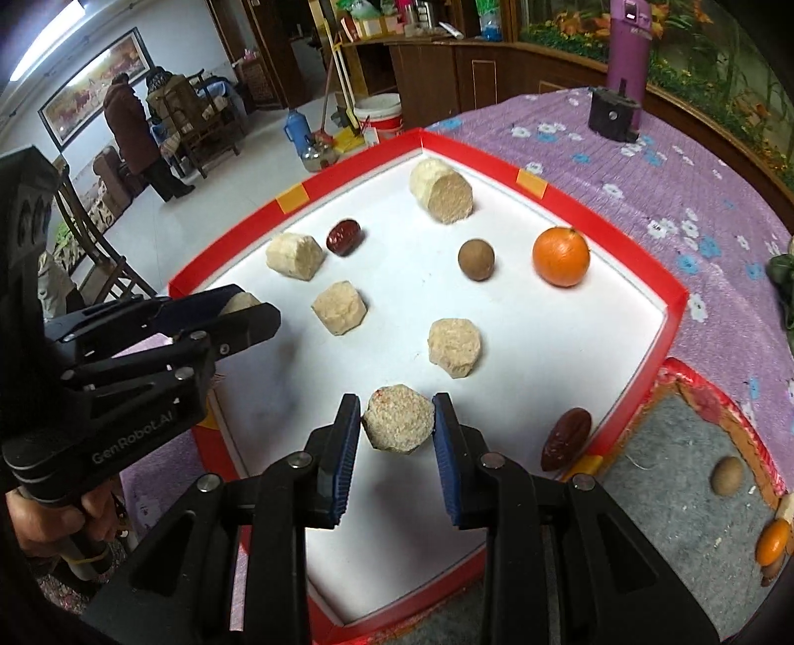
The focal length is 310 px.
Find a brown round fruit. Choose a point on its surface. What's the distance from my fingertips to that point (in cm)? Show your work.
Where the fingertips would meet: at (396, 411), depth ≈ 12.9 cm
Brown round fruit: at (475, 256), depth ≈ 15.7 cm
Forward = object depth - fingertip depth = 15.7 - 12.9 = 2.8 cm
Right of the fingertips ≈ 4.3 cm
Down from the fingertips ≈ -7.5 cm
Distance = √(forward² + right² + down²) = √(2.8² + 4.3² + (-7.5)²) = 9.1 cm
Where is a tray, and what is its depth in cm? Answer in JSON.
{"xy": [591, 346], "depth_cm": 14.0}
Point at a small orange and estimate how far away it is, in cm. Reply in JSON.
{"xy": [561, 254], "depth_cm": 14.2}
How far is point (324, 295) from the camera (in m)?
0.165
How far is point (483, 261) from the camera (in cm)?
15.7
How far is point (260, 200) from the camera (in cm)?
167.5
